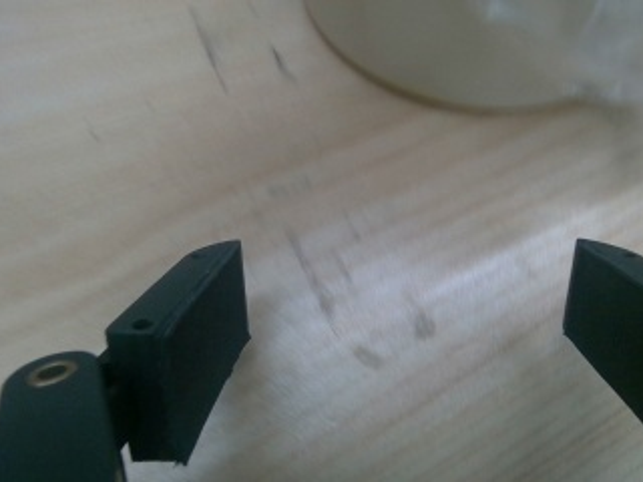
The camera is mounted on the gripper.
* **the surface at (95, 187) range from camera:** 6 inches
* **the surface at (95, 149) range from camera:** 6 inches
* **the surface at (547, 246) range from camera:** 5 inches
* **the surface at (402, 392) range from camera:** 5 inches
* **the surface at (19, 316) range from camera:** 5 inches
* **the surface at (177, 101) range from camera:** 7 inches
